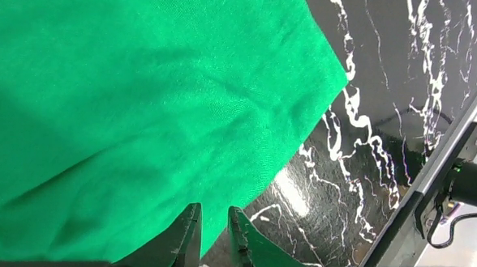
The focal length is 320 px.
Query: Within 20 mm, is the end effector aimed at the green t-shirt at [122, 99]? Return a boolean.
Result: False
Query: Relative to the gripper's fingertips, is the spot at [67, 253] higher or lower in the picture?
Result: Lower
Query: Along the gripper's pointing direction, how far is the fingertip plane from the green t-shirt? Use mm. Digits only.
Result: 31
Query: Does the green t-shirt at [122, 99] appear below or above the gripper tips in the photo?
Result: Above
